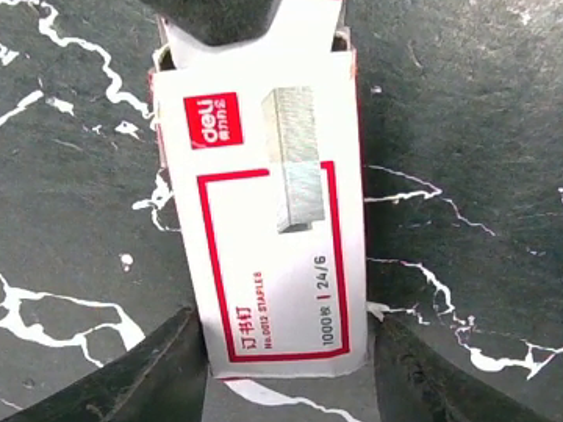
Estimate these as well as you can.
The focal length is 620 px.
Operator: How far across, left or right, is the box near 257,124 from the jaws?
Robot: 5 millimeters to the left
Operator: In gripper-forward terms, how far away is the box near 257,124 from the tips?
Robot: roughly 9 millimeters
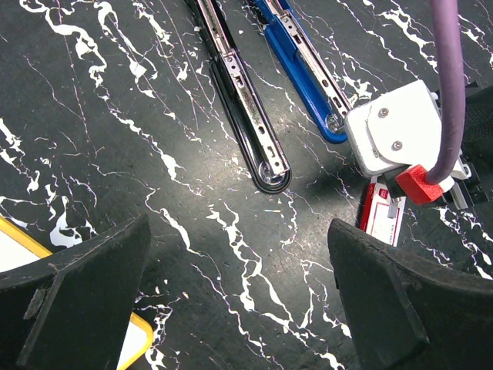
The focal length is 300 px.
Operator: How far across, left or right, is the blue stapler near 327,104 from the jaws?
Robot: 91 millimeters to the right
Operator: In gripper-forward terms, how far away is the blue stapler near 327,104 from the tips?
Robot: roughly 188 millimeters
